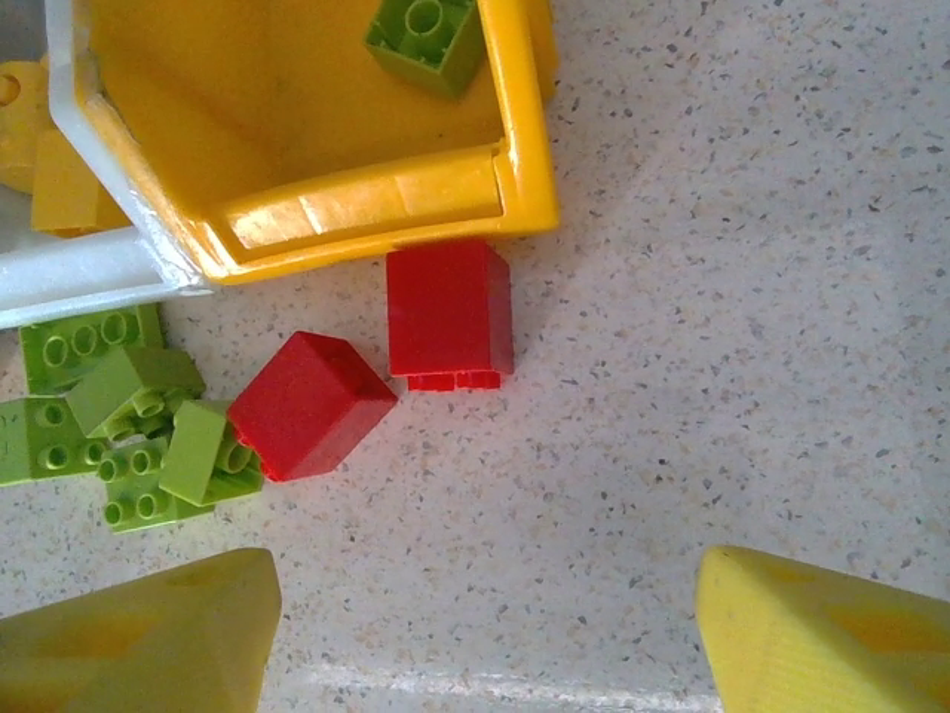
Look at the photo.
Moving the yellow bin seen at (261, 134) over to the green lego seen at (64, 349) requires a horizontal shift in the frame to the left.
The yellow bin seen at (261, 134) is the target; the vertical direction the green lego seen at (64, 349) needs to travel in the image is up.
